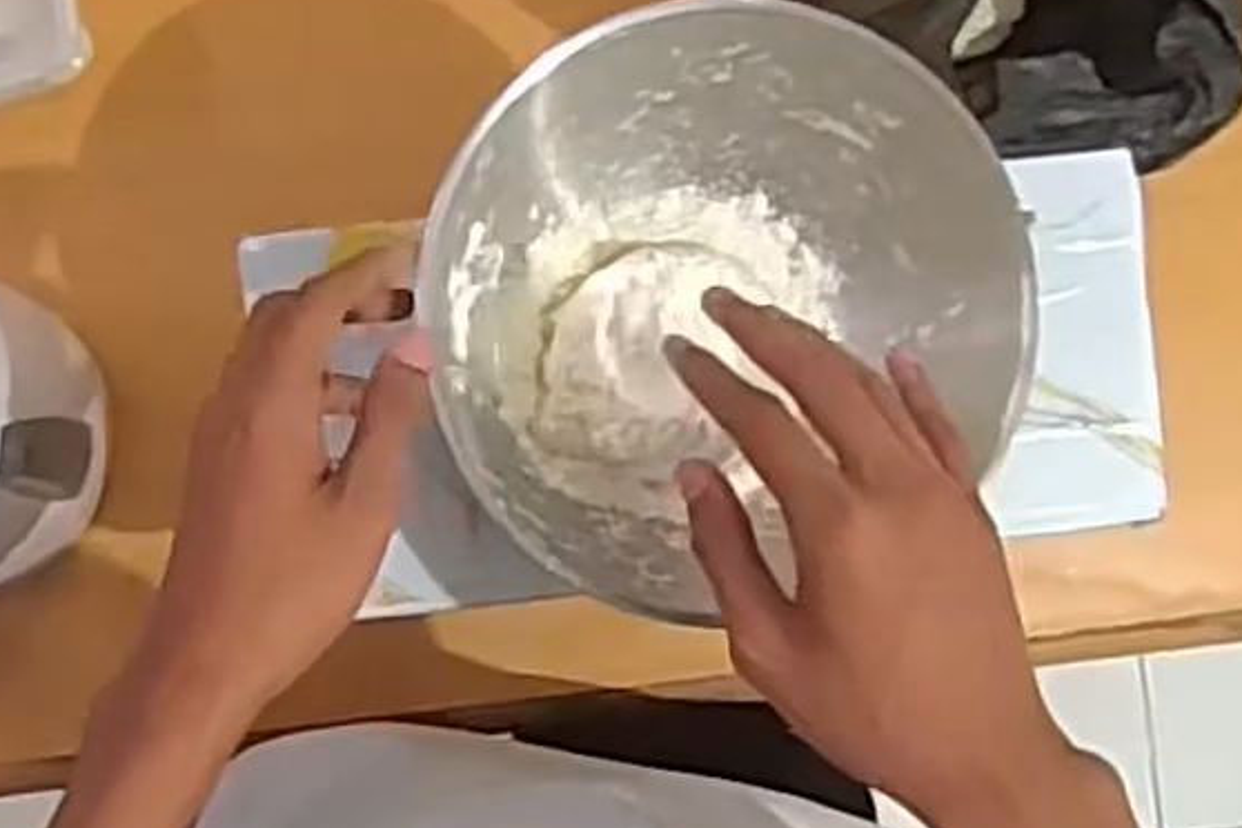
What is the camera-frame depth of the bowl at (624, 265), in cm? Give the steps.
Edge pixels: (709, 0), (709, 623)
Actual size parallel to the image plane ≈ 23.9 cm
Size in pixels = 623 − 0 = 623 px
Focal length ≈ 1510 px
Distance = focal length × actual size / size in pixels = 1510 × 23.9 / 623 = 57.9 cm
